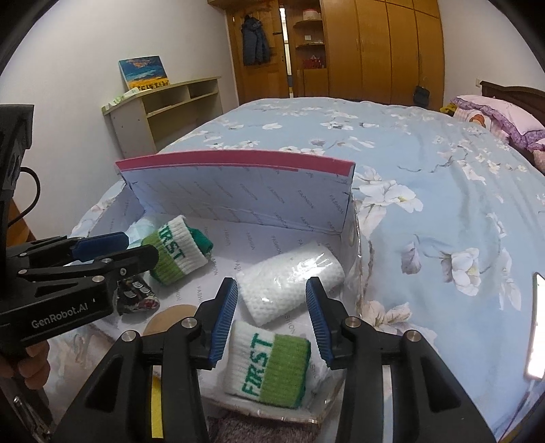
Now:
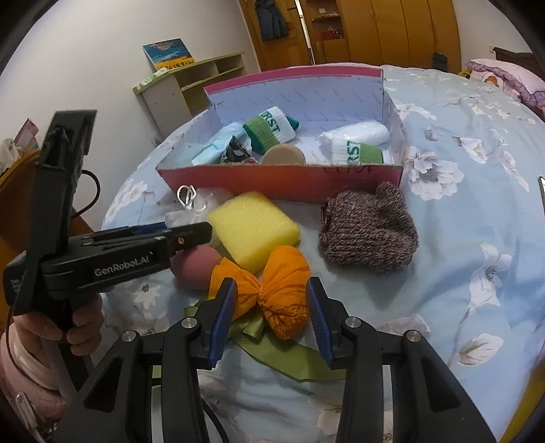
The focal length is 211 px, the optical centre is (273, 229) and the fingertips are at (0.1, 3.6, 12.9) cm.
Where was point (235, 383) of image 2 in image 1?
out of view
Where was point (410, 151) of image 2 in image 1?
[369, 313]
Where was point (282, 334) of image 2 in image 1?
out of view
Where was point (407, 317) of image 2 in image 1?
out of view
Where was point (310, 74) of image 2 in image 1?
[233, 162]
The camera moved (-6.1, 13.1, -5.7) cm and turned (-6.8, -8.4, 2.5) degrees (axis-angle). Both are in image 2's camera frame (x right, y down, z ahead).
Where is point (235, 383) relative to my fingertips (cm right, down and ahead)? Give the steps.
In image 1: out of view, so can't triangulate
Depth ≈ 11.1 cm
Right of the camera ≈ -2.5 cm
Down from the camera ≈ 10.3 cm
From the fingertips = (right, down, depth) − fingertips = (-2.5, 10.3, 11.1) − (0.1, 3.6, 12.9) = (-2.6, 6.7, -1.8) cm
Between the fingers? no
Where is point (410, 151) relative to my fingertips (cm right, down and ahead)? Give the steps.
In image 1: (369, 313)
Lens distortion: too large to triangulate
Depth ≈ 18.9 cm
Right of the camera ≈ 15.6 cm
Down from the camera ≈ -8.8 cm
From the fingertips = (right, down, depth) − fingertips = (15.6, -8.8, 18.9) − (0.1, 3.6, 12.9) = (15.5, -12.4, 6.0) cm
Between the fingers? no
